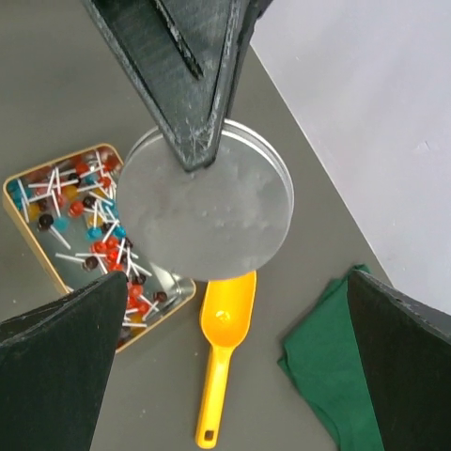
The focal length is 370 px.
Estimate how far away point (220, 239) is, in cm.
17.5
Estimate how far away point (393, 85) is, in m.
0.506
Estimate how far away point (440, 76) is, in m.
0.464
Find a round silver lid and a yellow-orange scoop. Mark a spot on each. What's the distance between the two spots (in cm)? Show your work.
Round silver lid: at (213, 223), depth ≈ 17.1 cm
Yellow-orange scoop: at (225, 312), depth ≈ 45.0 cm
Gap in the image plane ≈ 10.5 cm
Depth gap = 45.0 - 17.1 = 27.9 cm
Total distance = √(gap in the image plane² + depth gap²) = √(10.5² + 27.9²) = 29.8 cm
